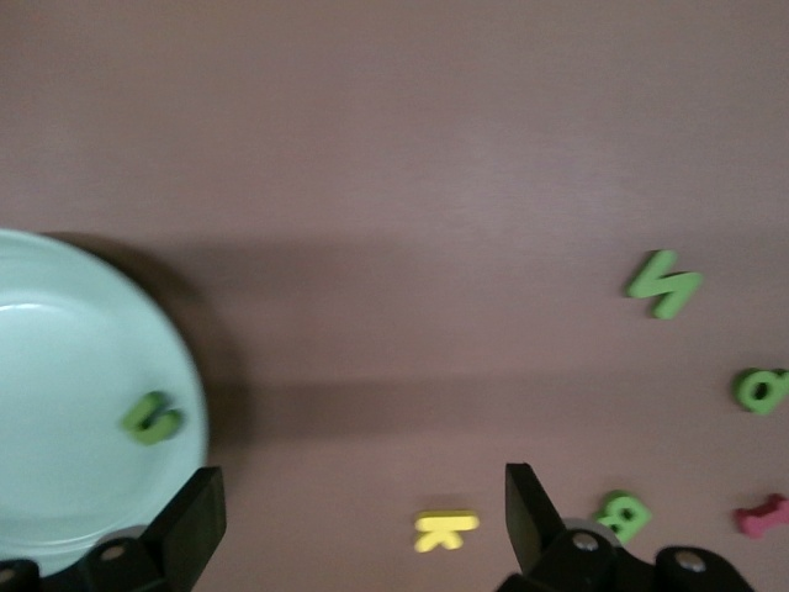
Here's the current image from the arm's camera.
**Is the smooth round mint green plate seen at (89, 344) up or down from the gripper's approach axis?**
up

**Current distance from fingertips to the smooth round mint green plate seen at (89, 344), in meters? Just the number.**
0.181

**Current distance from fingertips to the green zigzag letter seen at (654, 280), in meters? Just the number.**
0.198

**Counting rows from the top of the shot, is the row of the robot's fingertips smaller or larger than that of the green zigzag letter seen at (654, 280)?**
larger

